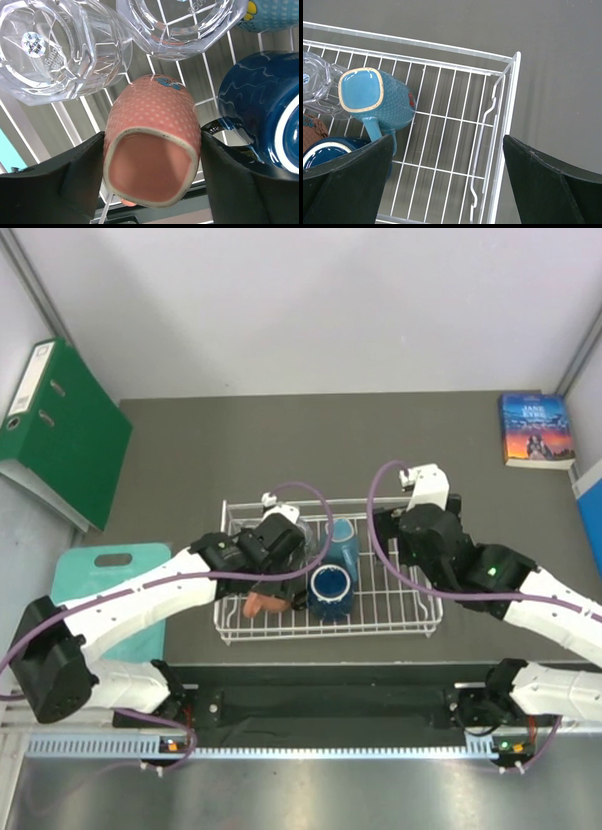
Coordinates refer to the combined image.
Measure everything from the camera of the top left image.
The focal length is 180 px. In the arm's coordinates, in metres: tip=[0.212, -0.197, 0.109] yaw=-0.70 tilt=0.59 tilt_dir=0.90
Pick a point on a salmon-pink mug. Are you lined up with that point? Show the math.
Salmon-pink mug: at (149, 121)
Spot straight below the gripper: (153, 135)
Error right in the image: about -0.001 m
Error up in the image: about 0.027 m
Image right, in the arm's axes = (cos(yaw), sin(yaw)) = (cos(-0.70), sin(-0.70)) = (0.765, -0.644)
Image up, in the arm's axes = (-sin(yaw), cos(yaw)) = (0.644, 0.765)
Move = error right * image right + error up * image up = -0.001 * (0.765, -0.644) + 0.027 * (0.644, 0.765) = (0.017, 0.021) m
Goal = tip + move = (0.212, -0.197) + (0.017, 0.021) = (0.229, -0.176) m
Distance to move = sqrt(0.017^2 + 0.021^2) = 0.027 m
Lined up (within 0.02 m)? 0.027 >= 0.02, so no
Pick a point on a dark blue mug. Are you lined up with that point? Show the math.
Dark blue mug: at (261, 107)
Spot straight below the gripper: (153, 135)
Error right in the image: about 0.070 m
Error up in the image: about 0.030 m
Image right, in the arm's axes = (cos(yaw), sin(yaw)) = (cos(-0.70), sin(-0.70)) = (0.765, -0.644)
Image up, in the arm's axes = (-sin(yaw), cos(yaw)) = (0.644, 0.765)
Move = error right * image right + error up * image up = 0.070 * (0.765, -0.644) + 0.030 * (0.644, 0.765) = (0.073, -0.022) m
Goal = tip + move = (0.212, -0.197) + (0.073, -0.022) = (0.285, -0.219) m
Distance to move = sqrt(0.073^2 + (-0.022)^2) = 0.076 m
Lined up (within 0.02 m)? 0.076 >= 0.02, so no
